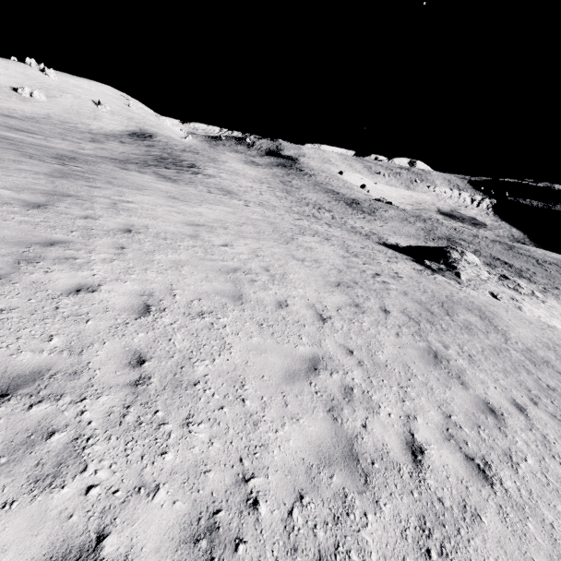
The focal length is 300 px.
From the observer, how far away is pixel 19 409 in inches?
116

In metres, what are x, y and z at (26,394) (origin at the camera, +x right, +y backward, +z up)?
(-2.66, -3.10, -1.19)

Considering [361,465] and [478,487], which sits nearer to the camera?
[361,465]

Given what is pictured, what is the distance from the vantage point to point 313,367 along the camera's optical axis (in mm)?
5359

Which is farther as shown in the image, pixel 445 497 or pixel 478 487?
pixel 478 487

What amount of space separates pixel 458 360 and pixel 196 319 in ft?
22.9

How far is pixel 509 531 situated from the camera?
3617 millimetres

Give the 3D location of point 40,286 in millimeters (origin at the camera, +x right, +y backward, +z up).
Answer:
(-3876, -4769, -96)

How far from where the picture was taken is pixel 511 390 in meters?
7.37

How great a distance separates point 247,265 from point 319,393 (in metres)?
5.36

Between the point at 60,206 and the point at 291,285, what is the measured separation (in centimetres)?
687

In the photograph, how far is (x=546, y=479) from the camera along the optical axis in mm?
4735

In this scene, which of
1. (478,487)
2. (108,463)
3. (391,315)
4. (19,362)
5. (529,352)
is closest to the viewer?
(108,463)

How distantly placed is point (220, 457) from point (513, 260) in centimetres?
5410

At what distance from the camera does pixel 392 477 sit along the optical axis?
148 inches

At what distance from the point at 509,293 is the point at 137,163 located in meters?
41.8

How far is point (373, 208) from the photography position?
68.5 m

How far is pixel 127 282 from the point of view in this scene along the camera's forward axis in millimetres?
5823

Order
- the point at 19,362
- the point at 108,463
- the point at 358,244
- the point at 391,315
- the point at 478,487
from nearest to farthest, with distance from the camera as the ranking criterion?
1. the point at 108,463
2. the point at 19,362
3. the point at 478,487
4. the point at 391,315
5. the point at 358,244

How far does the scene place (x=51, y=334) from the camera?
3952 mm

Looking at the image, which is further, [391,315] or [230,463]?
[391,315]

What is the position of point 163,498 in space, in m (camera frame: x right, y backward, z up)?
(-1.05, -2.67, -1.97)

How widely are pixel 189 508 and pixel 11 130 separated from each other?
51.1 metres
